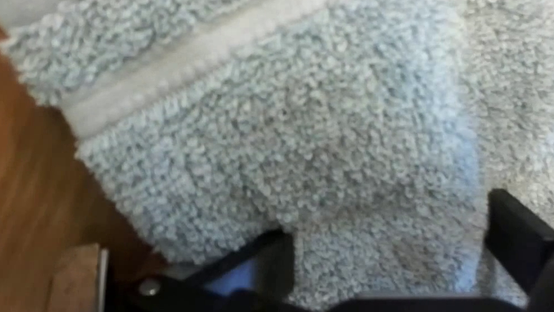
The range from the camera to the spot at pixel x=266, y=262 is 11.5 centimeters.
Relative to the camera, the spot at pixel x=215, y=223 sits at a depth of 11.5 centimeters.
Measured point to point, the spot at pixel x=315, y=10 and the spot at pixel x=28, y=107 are 7.6 centimeters apart.
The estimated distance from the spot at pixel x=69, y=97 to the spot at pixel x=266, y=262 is 6.5 centimeters.
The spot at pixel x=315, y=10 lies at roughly 10.4 centimeters from the camera.
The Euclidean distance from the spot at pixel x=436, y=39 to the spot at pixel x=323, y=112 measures 3.7 centimeters.
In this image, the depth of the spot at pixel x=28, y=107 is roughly 10.8 centimeters.
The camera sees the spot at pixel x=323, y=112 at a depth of 10.9 centimeters.
